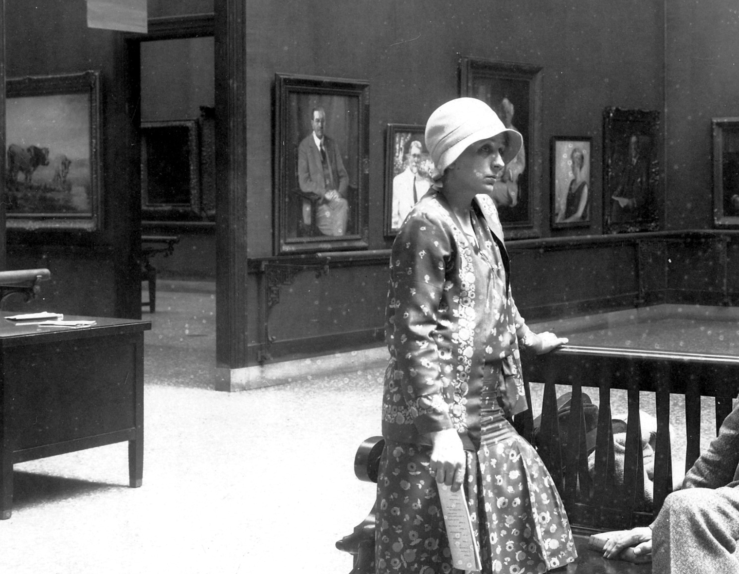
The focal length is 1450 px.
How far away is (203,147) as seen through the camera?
70.7ft

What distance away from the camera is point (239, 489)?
855 cm

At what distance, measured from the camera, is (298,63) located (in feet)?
43.7

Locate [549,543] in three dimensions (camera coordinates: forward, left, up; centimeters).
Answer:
(431, -54, -77)

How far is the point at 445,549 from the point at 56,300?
39.3 feet

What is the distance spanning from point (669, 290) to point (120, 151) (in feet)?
25.0

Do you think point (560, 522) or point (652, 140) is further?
point (652, 140)

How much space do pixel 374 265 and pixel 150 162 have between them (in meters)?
8.77

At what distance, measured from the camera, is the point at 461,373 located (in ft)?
13.9

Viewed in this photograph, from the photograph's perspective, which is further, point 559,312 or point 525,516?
point 559,312

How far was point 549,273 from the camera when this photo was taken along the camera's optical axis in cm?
1686

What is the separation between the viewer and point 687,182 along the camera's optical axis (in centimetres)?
1884

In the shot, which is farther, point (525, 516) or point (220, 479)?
point (220, 479)

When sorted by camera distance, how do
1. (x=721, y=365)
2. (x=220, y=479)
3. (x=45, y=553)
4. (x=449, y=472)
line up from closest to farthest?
1. (x=449, y=472)
2. (x=721, y=365)
3. (x=45, y=553)
4. (x=220, y=479)

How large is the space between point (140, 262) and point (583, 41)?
19.2ft

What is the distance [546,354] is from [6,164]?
9.27 m

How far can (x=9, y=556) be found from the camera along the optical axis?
7128 mm

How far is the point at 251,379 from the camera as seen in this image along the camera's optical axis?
1294 cm

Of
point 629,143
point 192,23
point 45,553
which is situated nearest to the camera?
point 45,553

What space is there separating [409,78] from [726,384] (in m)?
10.2

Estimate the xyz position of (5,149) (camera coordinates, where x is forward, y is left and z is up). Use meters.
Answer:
(12.25, 3.00, 1.13)

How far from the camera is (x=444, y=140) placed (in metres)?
4.22

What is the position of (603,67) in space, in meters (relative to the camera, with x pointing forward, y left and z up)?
(17.70, -2.86, 2.68)
